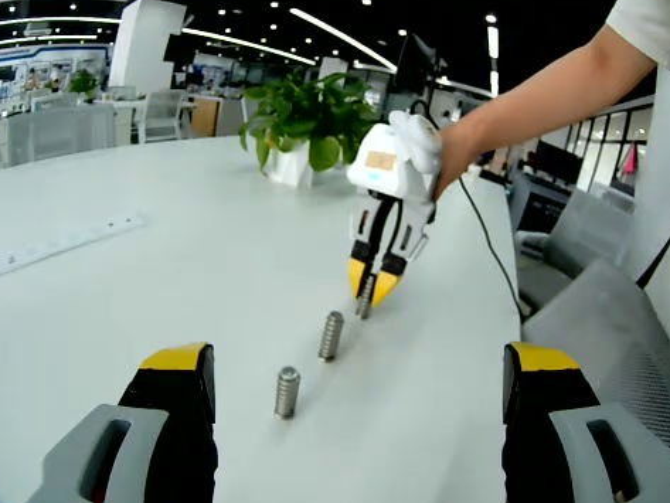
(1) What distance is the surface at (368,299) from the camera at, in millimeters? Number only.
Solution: 340
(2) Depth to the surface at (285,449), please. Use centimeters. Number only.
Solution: 19.1
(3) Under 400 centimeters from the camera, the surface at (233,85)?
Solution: No.
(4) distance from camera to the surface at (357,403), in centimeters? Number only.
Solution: 24.4
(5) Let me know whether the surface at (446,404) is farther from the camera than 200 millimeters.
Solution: Yes.
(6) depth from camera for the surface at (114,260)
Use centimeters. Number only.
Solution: 32.8
